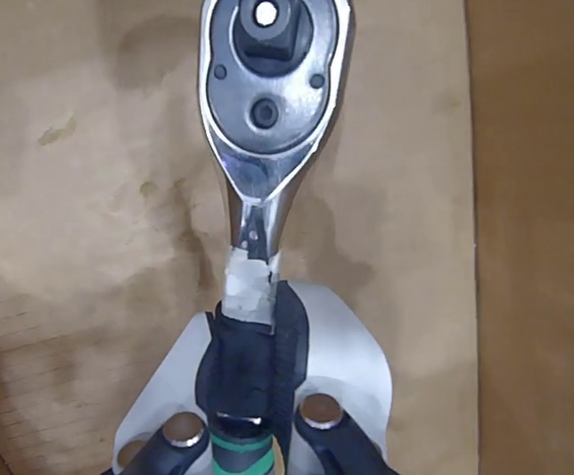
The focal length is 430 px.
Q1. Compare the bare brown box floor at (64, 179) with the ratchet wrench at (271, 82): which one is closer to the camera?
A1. The ratchet wrench

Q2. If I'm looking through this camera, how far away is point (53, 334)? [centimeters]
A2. 16.1 centimeters

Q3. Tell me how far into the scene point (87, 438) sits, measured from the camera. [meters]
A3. 0.174 meters

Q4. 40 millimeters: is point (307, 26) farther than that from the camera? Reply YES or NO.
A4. YES

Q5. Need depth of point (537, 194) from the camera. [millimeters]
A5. 133 millimeters

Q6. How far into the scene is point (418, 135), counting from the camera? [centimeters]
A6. 16.6 centimeters

